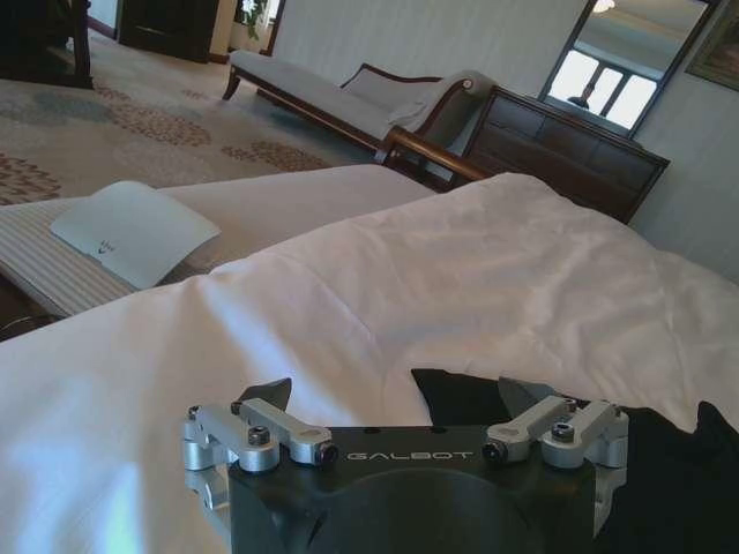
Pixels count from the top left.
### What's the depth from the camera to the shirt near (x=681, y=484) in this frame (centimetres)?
37.7 centimetres

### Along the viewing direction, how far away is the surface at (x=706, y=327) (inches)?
32.6 inches

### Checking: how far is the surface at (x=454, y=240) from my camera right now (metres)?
0.677 metres

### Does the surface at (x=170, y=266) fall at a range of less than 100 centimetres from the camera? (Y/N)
Y

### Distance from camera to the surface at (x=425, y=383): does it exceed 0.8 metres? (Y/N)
N

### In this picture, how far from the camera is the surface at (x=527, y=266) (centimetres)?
73.1 centimetres

